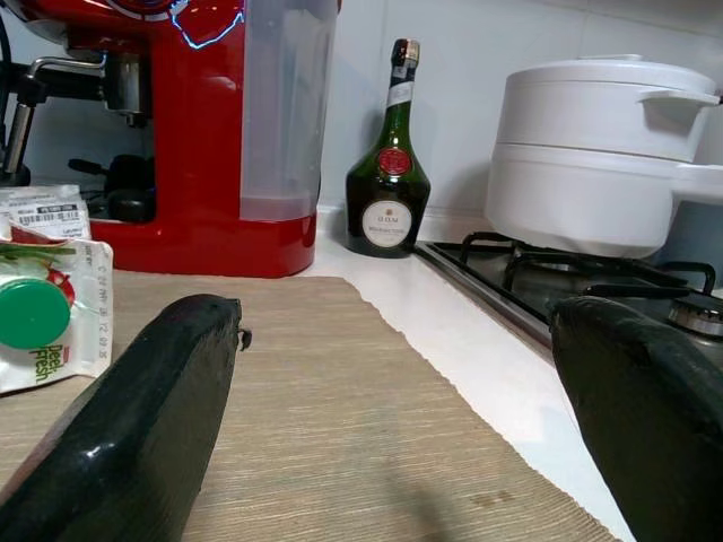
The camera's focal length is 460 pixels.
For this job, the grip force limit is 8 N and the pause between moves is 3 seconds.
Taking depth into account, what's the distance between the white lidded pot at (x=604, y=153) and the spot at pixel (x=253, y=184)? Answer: 32.0 cm
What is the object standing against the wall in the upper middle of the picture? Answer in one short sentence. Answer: It is a dark green glass bottle.
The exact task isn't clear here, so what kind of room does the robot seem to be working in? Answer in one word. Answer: Kitchen
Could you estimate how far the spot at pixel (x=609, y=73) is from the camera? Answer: 40.7 cm
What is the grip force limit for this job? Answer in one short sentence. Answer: The grip force limit is 8 N.
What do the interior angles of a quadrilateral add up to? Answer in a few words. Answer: 360 degrees
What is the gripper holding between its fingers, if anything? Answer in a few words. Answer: Nothing, it is empty
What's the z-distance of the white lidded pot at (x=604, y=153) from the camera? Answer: 41.7 cm
